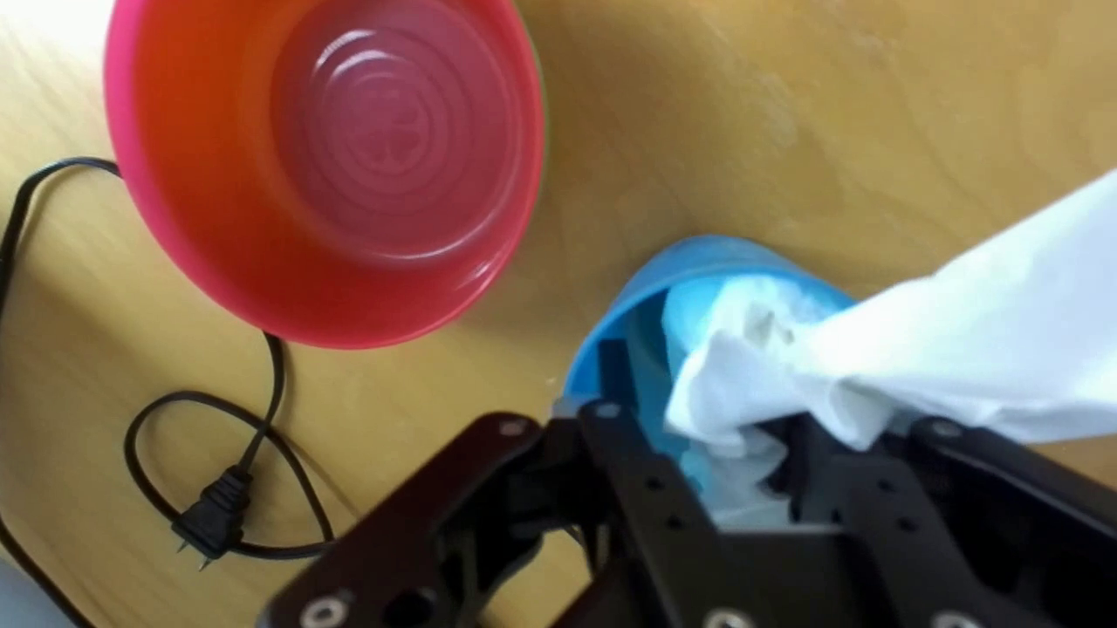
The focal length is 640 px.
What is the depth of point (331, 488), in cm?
26.7
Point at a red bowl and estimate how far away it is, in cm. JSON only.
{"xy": [327, 123], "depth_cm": 20.9}
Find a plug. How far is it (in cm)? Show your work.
Position in the image: (207, 526)
Edge pixels: (200, 498), (241, 539)
Size in pixels = sqrt((241 - 200)^2 + (539 - 498)^2) = 58 px
True size: about 2.5 cm
Depth = focal length * true size / size in pixels = 640 * 2.5 / 58 = 27.6 cm
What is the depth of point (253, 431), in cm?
26.3
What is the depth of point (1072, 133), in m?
0.186
